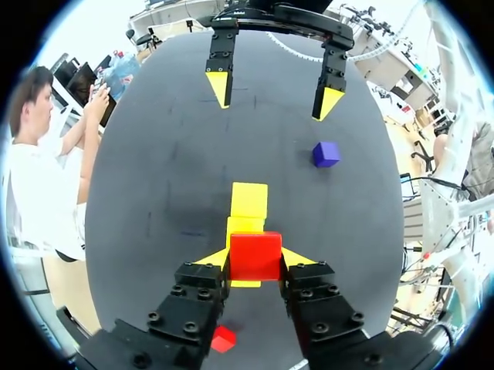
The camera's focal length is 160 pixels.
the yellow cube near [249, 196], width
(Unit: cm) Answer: 3.1 cm.
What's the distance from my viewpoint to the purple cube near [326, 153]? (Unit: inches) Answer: 8.7 in.
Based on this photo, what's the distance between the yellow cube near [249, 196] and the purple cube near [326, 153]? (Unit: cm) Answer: 15.0 cm.
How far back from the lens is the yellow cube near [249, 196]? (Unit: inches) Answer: 5.6 in.
